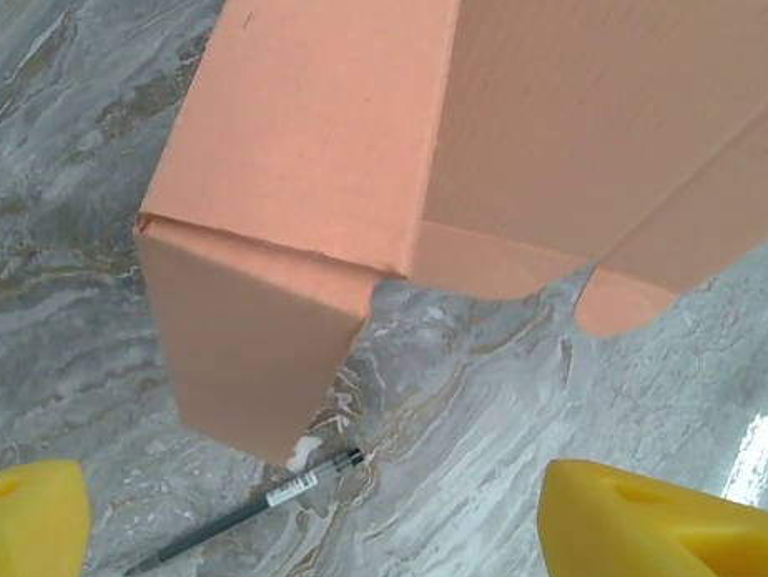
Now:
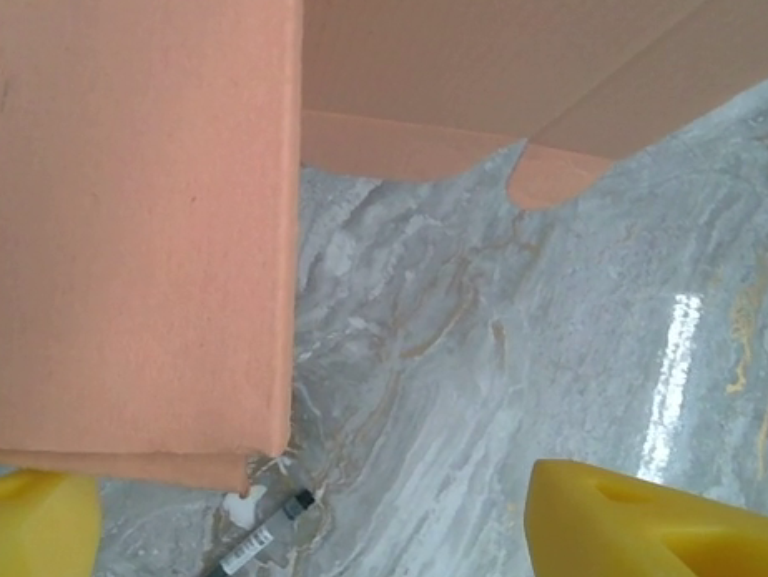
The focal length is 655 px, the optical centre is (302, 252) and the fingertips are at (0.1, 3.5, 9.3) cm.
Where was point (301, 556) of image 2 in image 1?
[341, 510]
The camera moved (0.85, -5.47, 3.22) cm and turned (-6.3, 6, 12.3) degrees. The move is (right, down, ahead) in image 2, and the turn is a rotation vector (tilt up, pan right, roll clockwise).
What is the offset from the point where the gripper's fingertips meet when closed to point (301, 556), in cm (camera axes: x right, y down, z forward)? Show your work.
Match in image 1: (341, 510)
Lens distortion: small
With the camera's turn undone = (341, 510) rotated by (6.3, -6, -12.3) degrees = (317, 423)
Shift in y = 423 − 556 = -133 px
Pixels from centre = 423 − 252 = 171 px
Depth = (focal length × move down − pixels from centre × move ahead) ÷ shift = (655 × (-5.47) − 171 × 3.22) ÷ (-133) = (-3582.85 − 550.62) ÷ (-133) = -4133.47 ÷ (-133) = 31.1 cm
Right of the camera ≈ 0.0 cm
Down from the camera ≈ 14.6 cm
From the fingertips = (right, down, depth) − fingertips = (0.0, 14.6, 31.1) − (0.1, 3.5, 9.3) = (-0.1, 11.1, 21.8) cm
If I closed now, would that point be between the fingertips? no
